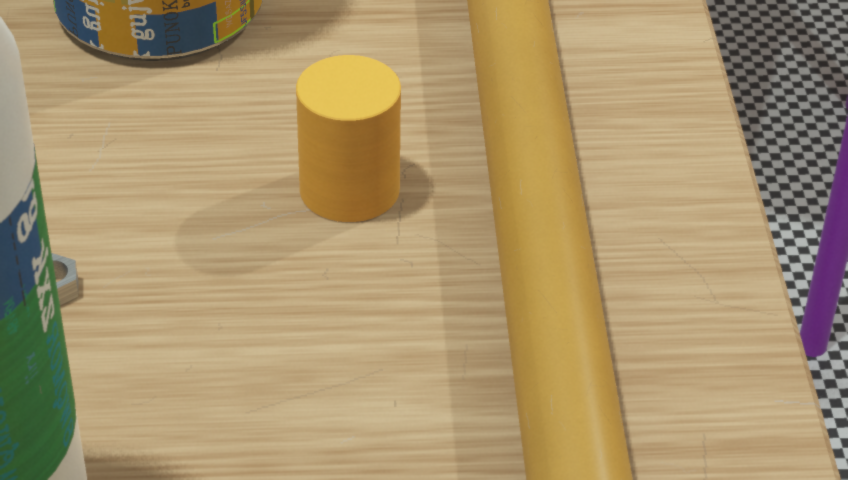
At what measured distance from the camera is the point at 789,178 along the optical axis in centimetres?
199.1

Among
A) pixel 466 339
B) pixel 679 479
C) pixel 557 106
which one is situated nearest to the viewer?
pixel 679 479

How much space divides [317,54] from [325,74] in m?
0.07

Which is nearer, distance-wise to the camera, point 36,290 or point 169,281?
point 36,290

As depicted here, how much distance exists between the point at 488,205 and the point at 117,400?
12.2 centimetres

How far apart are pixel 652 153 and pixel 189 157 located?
0.13 metres

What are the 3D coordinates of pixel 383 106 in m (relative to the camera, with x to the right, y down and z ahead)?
(-0.011, -0.036, 0.508)

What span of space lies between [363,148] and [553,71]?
2.66 inches

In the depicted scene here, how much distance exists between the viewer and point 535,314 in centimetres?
47.1

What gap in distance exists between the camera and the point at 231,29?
582 mm

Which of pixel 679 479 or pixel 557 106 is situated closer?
pixel 679 479

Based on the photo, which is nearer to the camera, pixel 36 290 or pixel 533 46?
pixel 36 290

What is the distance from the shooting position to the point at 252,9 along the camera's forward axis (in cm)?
58.8

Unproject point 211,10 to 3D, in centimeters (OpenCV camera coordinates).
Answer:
(-6.4, -6.9, 57.1)

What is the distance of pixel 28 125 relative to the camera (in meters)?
0.36

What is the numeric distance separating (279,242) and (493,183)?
61 mm

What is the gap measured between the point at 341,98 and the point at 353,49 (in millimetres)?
80

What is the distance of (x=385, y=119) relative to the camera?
51.0 centimetres

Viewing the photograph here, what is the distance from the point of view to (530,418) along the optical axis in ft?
1.48

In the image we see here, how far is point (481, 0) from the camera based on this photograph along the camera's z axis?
0.57 meters

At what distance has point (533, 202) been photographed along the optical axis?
49.9 centimetres

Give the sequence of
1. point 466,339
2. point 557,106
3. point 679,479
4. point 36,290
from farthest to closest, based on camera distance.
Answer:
point 557,106 → point 466,339 → point 679,479 → point 36,290

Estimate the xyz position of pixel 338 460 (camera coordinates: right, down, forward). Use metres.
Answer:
(-0.021, 0.054, 0.466)
